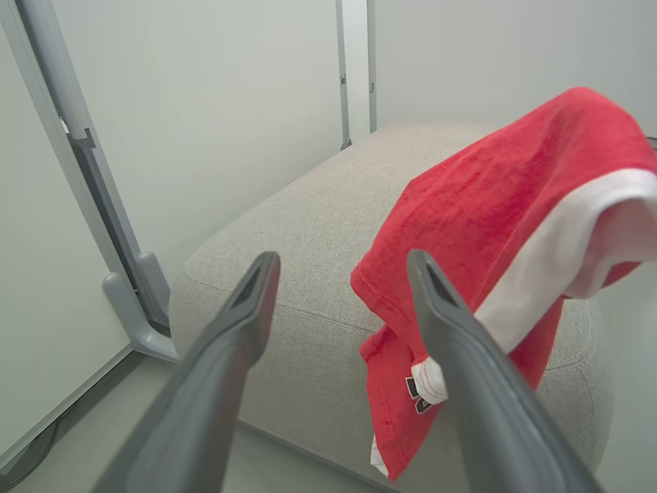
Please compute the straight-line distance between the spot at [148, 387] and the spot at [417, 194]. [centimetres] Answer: 75.7 centimetres.
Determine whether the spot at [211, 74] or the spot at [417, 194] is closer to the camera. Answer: The spot at [417, 194].
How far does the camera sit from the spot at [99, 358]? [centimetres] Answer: 68.4 centimetres.
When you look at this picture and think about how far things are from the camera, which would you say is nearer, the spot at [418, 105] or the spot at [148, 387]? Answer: The spot at [148, 387].
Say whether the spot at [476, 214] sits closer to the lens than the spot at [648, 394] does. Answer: Yes.
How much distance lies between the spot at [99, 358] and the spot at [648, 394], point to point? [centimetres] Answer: 104.3 centimetres.
